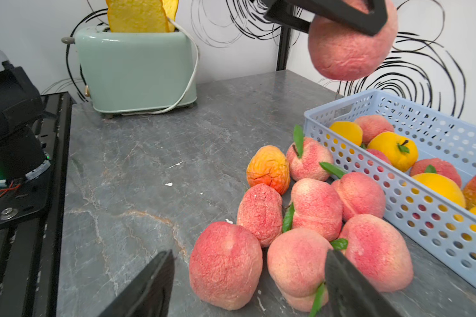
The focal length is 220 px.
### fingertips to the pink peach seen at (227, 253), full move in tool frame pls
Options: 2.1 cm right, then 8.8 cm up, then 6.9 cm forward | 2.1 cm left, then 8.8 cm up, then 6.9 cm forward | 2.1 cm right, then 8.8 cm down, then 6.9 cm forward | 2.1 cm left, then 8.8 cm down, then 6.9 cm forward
2.1 cm left, then 8.8 cm down, then 6.9 cm forward

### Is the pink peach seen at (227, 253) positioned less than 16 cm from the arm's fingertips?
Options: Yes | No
Yes

